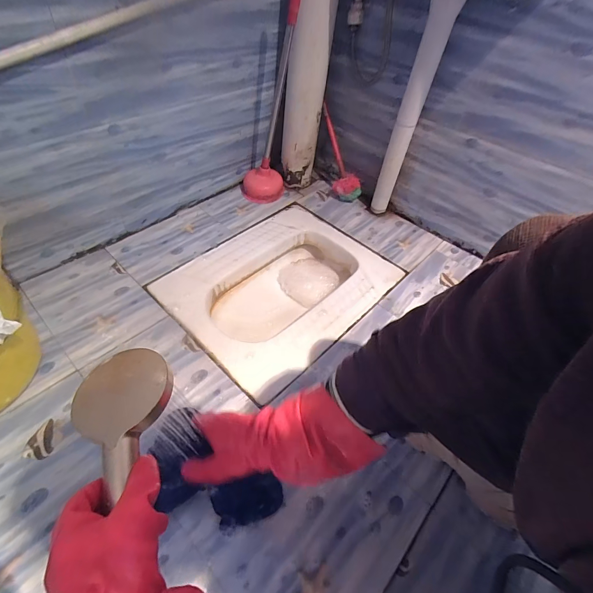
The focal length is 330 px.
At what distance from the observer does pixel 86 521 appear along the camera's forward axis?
24.5cm

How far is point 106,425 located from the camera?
1.010 feet

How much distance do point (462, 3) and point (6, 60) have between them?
835 mm

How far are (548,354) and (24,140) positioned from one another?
2.744 ft

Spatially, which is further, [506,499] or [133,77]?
[133,77]

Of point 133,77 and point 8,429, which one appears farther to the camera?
point 133,77

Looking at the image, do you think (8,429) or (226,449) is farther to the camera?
(8,429)

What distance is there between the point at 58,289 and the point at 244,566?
68.0 cm

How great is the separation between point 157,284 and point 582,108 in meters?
0.966

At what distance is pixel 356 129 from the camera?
3.347 ft

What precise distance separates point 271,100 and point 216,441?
38.14 inches

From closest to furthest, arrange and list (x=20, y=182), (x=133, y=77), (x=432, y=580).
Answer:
(x=432, y=580), (x=20, y=182), (x=133, y=77)

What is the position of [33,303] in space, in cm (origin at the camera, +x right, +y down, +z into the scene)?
(-59.1, 1.4, 68.5)

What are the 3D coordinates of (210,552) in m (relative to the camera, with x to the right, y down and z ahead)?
(-0.125, 0.365, 0.461)

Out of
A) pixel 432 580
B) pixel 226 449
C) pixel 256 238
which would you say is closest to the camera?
pixel 226 449

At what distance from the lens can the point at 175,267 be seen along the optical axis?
817 millimetres

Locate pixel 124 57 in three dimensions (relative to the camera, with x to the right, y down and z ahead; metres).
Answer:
(-0.351, -0.484, 0.629)

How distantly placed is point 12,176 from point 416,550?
3.142 ft

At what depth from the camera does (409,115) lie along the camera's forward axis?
2.741ft

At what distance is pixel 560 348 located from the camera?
0.217 m

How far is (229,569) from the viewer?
1.481ft

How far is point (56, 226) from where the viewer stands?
2.297 ft

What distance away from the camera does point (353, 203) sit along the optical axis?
1073 mm
